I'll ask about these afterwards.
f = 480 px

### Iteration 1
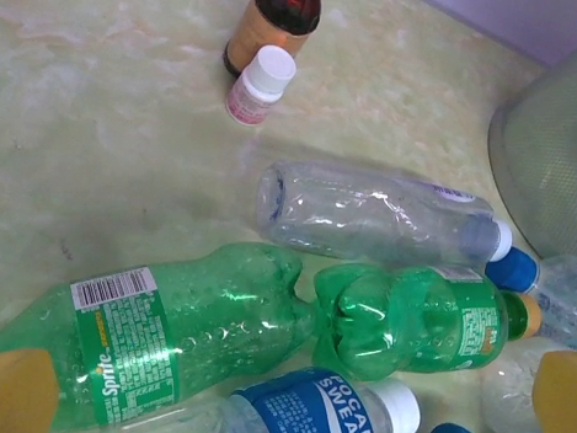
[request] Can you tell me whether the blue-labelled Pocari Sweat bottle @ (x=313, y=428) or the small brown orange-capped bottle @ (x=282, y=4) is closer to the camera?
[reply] The blue-labelled Pocari Sweat bottle
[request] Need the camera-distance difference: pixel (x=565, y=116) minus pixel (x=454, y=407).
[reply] Approx. 0.052 meters
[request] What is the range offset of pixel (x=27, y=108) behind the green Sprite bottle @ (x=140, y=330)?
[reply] Approx. 0.071 meters
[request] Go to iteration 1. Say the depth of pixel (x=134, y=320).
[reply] Approx. 0.184 meters
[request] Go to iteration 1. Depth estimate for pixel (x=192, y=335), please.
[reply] Approx. 0.193 meters

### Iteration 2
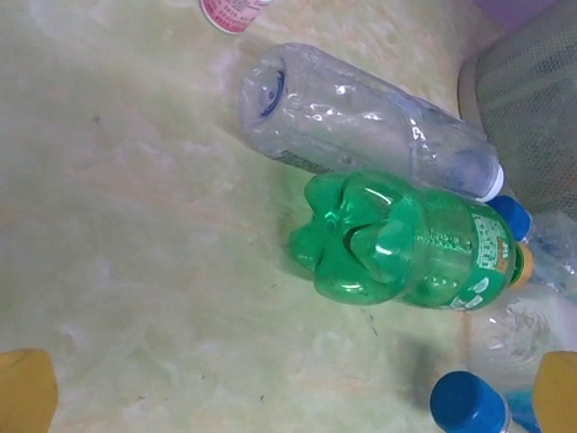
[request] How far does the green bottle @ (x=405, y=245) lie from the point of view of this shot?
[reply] Approx. 0.198 meters
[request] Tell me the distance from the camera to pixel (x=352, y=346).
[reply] Approx. 0.240 meters

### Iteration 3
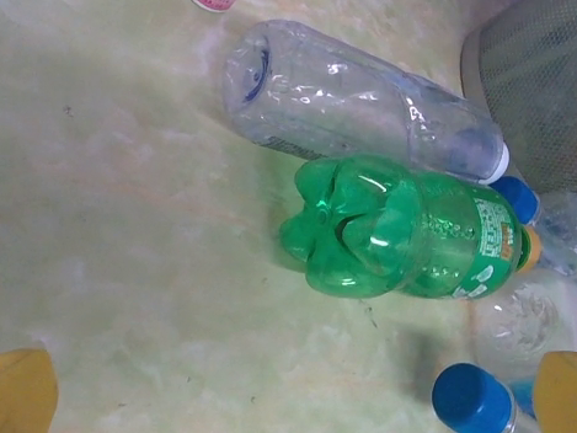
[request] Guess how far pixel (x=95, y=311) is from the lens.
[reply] Approx. 0.163 meters
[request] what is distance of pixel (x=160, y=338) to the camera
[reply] Approx. 0.174 meters
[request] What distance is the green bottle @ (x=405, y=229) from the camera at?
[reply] Approx. 0.186 meters
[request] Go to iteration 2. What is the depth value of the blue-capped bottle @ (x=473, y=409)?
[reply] Approx. 0.224 meters

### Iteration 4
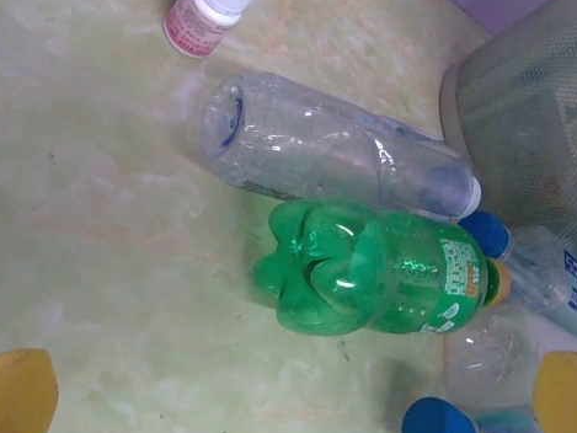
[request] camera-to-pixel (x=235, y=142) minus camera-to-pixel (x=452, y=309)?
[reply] Approx. -0.033 meters
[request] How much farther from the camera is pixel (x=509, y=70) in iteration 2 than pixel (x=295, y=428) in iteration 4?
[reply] 0.152 meters
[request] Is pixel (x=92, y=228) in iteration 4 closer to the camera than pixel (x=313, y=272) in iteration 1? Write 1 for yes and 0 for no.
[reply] 1
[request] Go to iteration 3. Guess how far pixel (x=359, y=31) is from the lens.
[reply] Approx. 0.311 meters
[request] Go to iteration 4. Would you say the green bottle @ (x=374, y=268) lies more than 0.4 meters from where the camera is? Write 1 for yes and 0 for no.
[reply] 0
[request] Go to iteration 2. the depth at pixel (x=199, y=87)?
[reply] Approx. 0.228 meters
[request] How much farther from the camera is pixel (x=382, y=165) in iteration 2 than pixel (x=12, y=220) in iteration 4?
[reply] 0.051 meters
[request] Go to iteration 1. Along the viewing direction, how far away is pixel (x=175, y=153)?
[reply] Approx. 0.286 meters
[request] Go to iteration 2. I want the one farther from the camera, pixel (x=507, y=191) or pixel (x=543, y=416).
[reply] Pixel (x=507, y=191)
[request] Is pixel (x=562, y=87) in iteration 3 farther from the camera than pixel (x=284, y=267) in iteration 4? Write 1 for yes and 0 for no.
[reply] 1
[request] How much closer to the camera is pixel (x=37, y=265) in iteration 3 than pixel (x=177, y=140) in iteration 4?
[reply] 0.071 meters
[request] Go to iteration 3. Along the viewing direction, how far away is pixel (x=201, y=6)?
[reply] Approx. 0.231 meters
